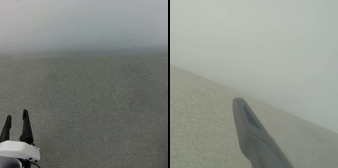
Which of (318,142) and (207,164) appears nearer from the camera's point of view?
(207,164)

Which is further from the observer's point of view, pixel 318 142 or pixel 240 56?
pixel 240 56

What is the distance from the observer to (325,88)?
76.0 cm

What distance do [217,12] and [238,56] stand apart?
6.19 inches

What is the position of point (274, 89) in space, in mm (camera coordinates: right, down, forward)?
(72, 21, 731)

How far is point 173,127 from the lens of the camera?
25.9cm

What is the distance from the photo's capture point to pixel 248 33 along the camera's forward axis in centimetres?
61.2

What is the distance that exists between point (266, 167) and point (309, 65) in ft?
2.18

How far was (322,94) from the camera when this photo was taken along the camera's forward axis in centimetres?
77.1

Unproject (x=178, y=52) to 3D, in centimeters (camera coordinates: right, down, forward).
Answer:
(-25.8, -11.4, 59.8)

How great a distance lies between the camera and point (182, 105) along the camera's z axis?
0.31m

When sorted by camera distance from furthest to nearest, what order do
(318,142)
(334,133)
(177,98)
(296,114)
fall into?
(296,114) → (334,133) → (318,142) → (177,98)

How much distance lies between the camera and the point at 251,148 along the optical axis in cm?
8.0

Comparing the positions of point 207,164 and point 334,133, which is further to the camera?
point 334,133

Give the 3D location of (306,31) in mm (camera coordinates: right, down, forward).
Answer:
(160, -167, 643)

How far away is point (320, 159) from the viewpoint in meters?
0.42

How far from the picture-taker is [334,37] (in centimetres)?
66.7

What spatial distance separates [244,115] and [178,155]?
0.607ft

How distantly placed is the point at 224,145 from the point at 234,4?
1.430 ft

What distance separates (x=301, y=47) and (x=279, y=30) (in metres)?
0.10

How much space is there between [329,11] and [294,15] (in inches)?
4.07

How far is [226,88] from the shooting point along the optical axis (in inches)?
18.64

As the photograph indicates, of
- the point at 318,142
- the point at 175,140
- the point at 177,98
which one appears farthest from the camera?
the point at 318,142
